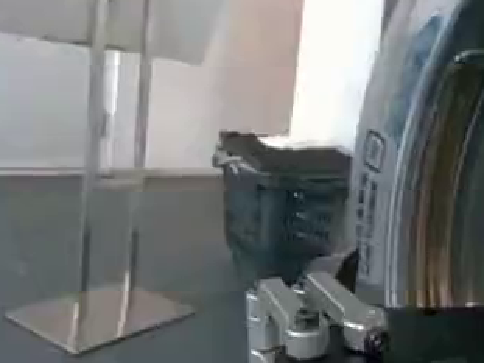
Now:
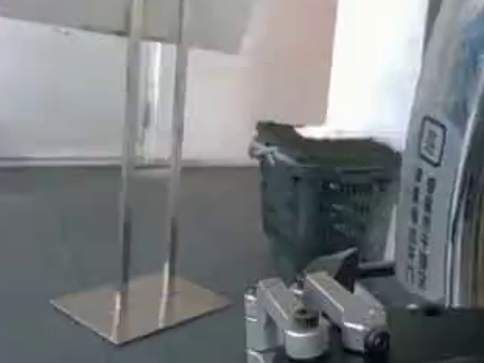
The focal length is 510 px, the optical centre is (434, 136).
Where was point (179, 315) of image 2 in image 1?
[139, 325]
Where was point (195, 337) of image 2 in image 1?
[156, 345]
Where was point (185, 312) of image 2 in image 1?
[145, 322]
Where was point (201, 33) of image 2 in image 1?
[165, 44]
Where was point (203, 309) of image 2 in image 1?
[162, 319]
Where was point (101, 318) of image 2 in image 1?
[58, 329]
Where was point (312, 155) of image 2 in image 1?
[276, 164]
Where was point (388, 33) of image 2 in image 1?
[352, 46]
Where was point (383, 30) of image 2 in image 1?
[347, 42]
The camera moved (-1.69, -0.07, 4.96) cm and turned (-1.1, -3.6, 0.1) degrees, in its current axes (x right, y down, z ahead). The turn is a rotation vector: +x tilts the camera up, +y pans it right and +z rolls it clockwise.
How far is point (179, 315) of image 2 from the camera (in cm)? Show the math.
Match in image 1: (139, 325)
Lens distortion: small
Without the rotation = (139, 325) rotated by (1.1, 3.6, -0.1) degrees = (182, 308)
Shift in y = 308 - 315 = -7 px, too small to triangulate
Estimated depth ≈ 116.8 cm
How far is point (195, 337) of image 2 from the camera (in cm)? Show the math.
Match in image 1: (156, 345)
Lens distortion: small
Without the rotation = (156, 345) rotated by (1.1, 3.6, -0.1) degrees = (198, 328)
Shift in y = 328 - 337 = -9 px, too small to triangulate
Estimated depth ≈ 110.1 cm
